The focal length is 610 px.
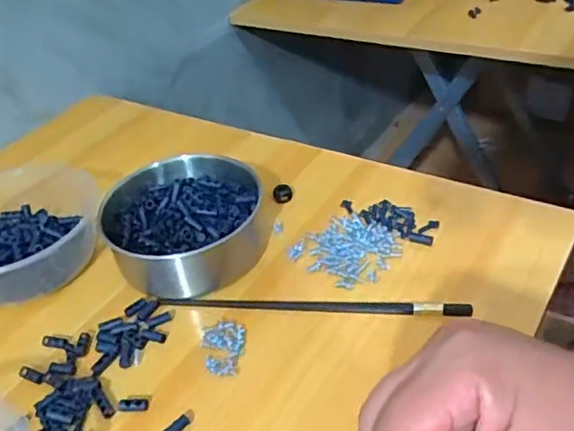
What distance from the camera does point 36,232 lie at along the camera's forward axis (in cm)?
51.9

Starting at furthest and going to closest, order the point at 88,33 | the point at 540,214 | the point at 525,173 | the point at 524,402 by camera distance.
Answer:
the point at 525,173
the point at 88,33
the point at 540,214
the point at 524,402

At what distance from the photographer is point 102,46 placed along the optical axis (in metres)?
0.72

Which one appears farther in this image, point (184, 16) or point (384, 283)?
point (184, 16)

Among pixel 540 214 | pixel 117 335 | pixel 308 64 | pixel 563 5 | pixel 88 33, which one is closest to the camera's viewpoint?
pixel 117 335

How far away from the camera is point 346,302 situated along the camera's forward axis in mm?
444

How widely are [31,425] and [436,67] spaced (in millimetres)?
775

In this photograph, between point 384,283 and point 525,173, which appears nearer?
point 384,283

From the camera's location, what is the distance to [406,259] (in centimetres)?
47.2

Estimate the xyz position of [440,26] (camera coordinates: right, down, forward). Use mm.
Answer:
(189, -232, 747)

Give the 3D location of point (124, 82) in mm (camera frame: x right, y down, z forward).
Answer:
(-202, -165, 755)

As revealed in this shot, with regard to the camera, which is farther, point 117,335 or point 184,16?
point 184,16

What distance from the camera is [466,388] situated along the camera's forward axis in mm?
212

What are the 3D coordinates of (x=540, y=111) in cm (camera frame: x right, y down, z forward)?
(52.0, -21.2, 124.2)

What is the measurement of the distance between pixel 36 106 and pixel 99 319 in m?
0.33

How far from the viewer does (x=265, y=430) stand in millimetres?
372

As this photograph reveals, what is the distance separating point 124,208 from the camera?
49.8cm

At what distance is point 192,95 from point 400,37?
29.0 centimetres

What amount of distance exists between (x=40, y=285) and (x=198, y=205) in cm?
13.8

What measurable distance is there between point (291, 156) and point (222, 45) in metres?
0.35

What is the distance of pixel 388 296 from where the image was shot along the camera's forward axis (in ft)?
1.46

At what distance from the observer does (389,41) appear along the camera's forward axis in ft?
2.54
